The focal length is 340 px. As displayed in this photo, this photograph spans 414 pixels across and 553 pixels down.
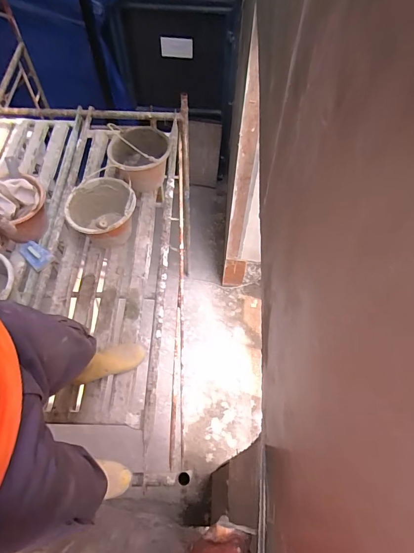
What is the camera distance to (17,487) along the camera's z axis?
1.562 feet

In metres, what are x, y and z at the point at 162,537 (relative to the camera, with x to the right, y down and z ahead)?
(-0.175, 1.020, 1.344)

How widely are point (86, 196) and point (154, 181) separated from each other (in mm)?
315

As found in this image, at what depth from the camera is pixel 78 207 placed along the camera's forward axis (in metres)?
1.58

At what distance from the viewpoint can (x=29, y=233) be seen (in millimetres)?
1525

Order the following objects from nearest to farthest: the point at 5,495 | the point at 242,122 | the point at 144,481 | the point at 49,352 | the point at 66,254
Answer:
the point at 5,495
the point at 49,352
the point at 144,481
the point at 66,254
the point at 242,122

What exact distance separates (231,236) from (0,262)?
5.832 ft

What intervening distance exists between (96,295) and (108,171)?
573 millimetres

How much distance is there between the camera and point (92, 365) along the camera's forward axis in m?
1.17

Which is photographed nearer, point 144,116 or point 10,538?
point 10,538

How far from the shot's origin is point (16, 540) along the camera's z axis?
0.49 metres

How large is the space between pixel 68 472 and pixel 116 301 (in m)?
0.84

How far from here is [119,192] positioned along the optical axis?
1.51 meters

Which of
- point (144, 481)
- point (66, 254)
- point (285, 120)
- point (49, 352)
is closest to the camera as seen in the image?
point (285, 120)

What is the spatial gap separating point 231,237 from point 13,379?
2.39 metres

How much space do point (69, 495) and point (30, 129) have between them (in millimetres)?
2025

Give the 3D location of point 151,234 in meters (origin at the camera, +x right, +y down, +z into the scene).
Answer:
(-0.253, -0.192, 1.565)

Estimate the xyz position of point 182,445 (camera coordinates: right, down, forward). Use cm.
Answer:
(-19.1, 131.6, 268.3)

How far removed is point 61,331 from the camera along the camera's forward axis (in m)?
0.75

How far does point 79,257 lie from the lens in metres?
1.50

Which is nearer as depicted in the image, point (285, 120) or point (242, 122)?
point (285, 120)

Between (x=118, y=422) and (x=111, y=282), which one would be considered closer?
(x=118, y=422)

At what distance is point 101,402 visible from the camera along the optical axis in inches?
47.25
